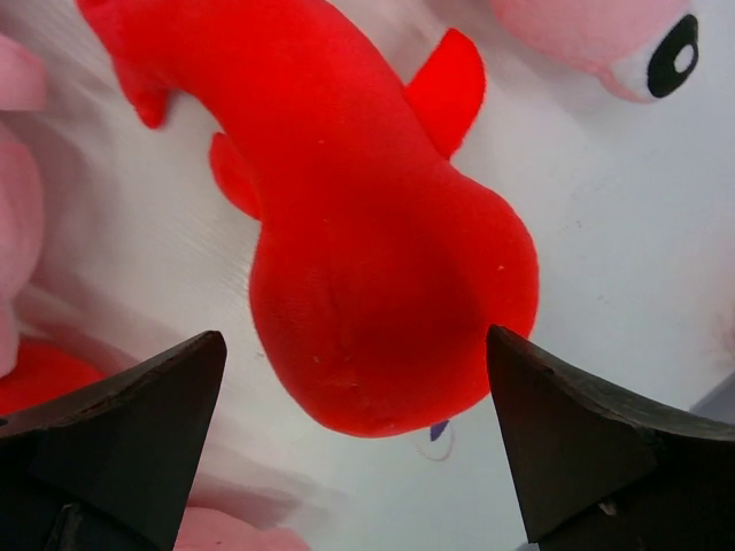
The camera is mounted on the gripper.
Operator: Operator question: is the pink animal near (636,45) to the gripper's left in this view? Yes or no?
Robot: no
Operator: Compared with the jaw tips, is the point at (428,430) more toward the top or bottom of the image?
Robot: The point at (428,430) is closer to the bottom edge than the jaw tips.
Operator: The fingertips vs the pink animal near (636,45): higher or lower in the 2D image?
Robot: In the 2D image, the fingertips appear lower than the pink animal near (636,45).
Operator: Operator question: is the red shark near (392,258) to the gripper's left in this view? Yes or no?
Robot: no
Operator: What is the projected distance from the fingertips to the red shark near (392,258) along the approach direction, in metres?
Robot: Still 0.020 m.
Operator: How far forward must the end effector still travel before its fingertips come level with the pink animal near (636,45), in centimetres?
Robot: 7.9 cm in the pointing direction.
